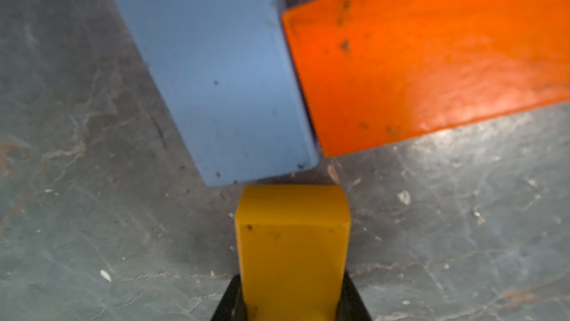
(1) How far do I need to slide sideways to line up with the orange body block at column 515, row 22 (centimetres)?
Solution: Around 3.7cm to the right.
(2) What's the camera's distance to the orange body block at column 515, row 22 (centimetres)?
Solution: Close to 4.2cm.
